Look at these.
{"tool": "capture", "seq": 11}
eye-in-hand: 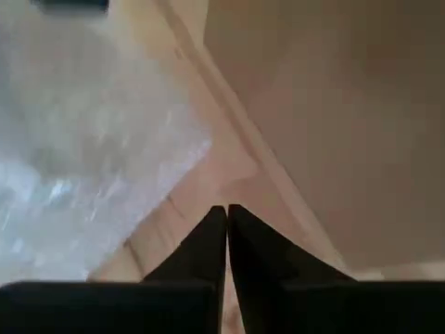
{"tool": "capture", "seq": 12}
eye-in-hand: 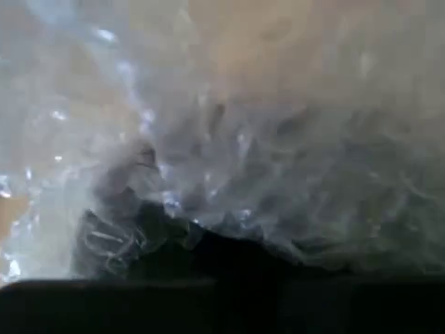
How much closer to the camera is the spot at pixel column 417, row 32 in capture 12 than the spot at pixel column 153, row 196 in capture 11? 0.108 meters.
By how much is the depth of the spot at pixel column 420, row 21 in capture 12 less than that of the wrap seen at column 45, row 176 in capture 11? 0.097 meters.
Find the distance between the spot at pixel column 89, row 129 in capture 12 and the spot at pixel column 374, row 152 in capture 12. 0.135 meters.
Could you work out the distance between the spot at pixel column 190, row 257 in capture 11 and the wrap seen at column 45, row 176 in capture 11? 0.202 meters.
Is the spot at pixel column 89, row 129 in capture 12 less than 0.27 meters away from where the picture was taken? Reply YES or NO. YES.
